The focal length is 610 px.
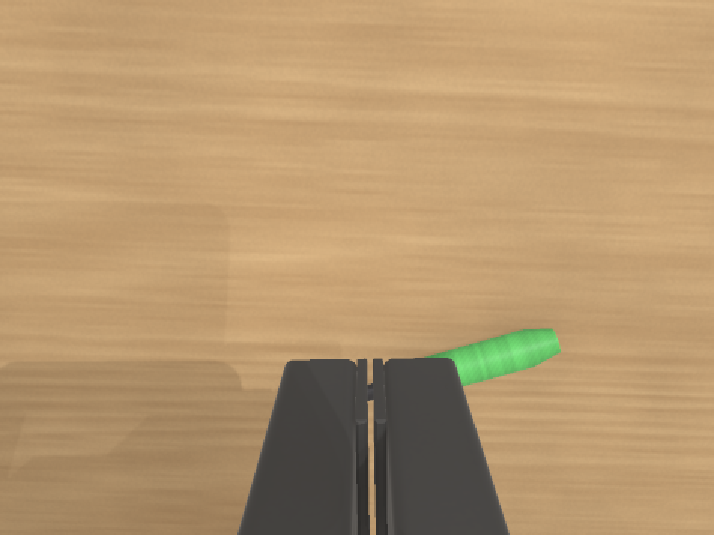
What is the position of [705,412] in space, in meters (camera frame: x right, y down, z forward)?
(0.091, 0.038, 0.158)

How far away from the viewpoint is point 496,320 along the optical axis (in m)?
0.151

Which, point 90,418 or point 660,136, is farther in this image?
point 90,418

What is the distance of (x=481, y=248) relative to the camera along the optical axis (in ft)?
0.477

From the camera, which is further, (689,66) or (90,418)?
(90,418)

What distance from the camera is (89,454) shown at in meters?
0.164

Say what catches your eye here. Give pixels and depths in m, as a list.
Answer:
- plug (499, 355): 0.144 m

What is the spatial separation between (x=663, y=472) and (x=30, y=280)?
17.1 centimetres

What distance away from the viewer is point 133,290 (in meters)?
0.150

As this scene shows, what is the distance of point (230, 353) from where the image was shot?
0.155m

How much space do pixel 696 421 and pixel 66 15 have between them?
18.1 cm

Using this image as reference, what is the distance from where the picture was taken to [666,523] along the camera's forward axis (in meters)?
0.168

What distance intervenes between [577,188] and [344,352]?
6.9 cm

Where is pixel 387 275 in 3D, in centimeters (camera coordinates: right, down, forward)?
(0.7, 0.2, 14.8)

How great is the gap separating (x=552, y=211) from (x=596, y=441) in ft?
0.212

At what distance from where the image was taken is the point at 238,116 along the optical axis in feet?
0.449

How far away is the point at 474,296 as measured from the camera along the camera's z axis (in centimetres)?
14.9
